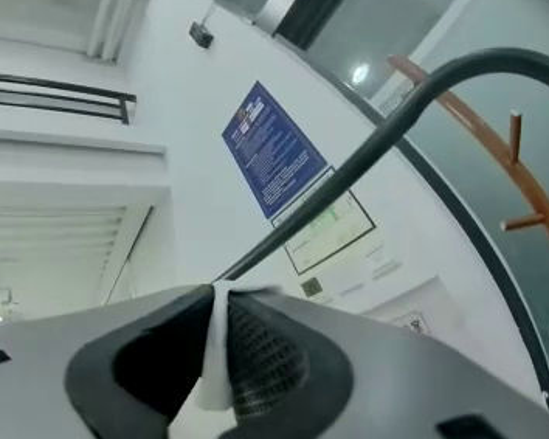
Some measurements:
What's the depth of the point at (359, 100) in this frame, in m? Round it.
approximately 0.96 m

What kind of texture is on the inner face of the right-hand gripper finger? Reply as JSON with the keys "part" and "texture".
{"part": "right gripper finger", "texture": "grid-like"}

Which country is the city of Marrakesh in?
Morocco

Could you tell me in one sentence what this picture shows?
A gripper with black fingers pinches something white beside a dark curved metal bar, in a white-walled room with a blue poster and a framed sheet on the wall.

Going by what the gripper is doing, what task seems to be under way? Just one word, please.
Hanging

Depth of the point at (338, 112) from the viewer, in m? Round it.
approximately 0.64 m

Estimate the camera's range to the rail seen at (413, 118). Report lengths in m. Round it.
approximately 0.20 m

